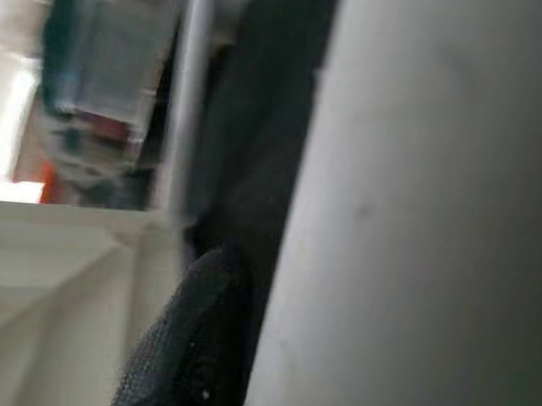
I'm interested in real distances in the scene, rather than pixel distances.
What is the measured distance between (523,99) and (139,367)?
7.1 centimetres

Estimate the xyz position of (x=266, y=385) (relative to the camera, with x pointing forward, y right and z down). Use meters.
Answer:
(0.063, -0.001, 0.028)

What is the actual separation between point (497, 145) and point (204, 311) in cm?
5.3

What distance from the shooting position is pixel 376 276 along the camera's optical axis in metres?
0.070

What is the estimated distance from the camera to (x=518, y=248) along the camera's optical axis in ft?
0.208

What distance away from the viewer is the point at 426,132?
70 mm

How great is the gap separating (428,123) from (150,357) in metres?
0.057

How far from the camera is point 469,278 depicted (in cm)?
6.5

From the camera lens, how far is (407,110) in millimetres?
79

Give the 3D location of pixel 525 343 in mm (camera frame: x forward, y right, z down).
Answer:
(67, 41, 22)

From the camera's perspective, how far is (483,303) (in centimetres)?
6.5

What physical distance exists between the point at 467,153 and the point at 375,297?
0.027 metres

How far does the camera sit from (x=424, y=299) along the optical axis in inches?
2.64

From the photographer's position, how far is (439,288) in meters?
0.066

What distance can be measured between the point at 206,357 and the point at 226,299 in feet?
0.039

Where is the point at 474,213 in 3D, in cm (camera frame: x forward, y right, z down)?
(6.4, 3.1, 0.2)

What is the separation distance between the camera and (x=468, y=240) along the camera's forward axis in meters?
0.064

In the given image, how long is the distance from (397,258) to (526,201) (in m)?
0.021
